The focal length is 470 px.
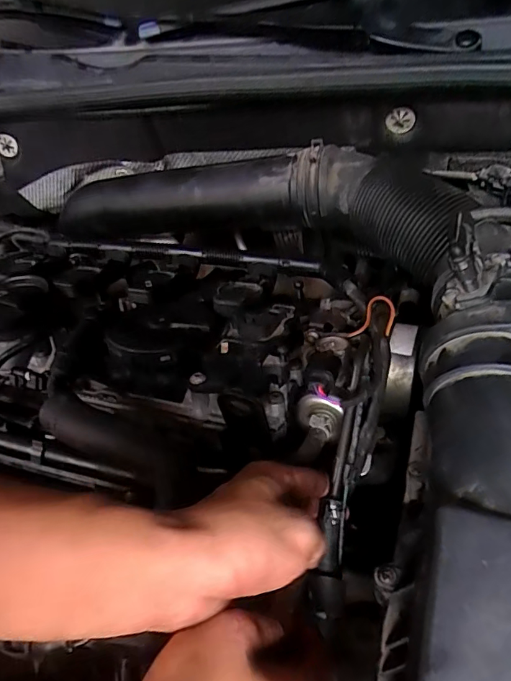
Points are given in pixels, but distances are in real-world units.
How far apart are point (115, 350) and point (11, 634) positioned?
0.205 metres

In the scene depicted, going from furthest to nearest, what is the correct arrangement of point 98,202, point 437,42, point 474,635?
point 98,202, point 437,42, point 474,635

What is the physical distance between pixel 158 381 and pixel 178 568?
0.190 metres

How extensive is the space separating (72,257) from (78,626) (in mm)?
436

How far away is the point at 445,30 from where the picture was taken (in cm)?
49.6

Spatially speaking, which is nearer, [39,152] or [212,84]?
[212,84]

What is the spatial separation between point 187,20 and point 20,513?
25.29 inches

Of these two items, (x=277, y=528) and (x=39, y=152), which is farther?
(x=39, y=152)

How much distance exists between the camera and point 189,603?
214 mm

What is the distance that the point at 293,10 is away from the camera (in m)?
0.577

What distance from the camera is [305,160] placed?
0.463m

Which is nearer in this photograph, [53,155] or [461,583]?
[461,583]

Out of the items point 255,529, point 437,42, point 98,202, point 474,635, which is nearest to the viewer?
point 474,635

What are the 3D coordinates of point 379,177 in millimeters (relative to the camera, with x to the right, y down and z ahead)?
(109, -144, 417)

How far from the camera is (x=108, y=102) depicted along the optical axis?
0.549 meters

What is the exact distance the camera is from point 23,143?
0.641 m

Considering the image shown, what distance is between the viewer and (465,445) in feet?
0.825

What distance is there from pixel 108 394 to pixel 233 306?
13.3 cm

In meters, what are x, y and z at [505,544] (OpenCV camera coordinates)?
(0.108, 0.089, 0.205)

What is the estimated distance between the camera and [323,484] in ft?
1.058

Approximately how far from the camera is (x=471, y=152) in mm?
511

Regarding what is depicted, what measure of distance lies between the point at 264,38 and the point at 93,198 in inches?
11.45

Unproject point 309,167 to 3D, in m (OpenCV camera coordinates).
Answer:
(0.052, -0.168, 0.459)
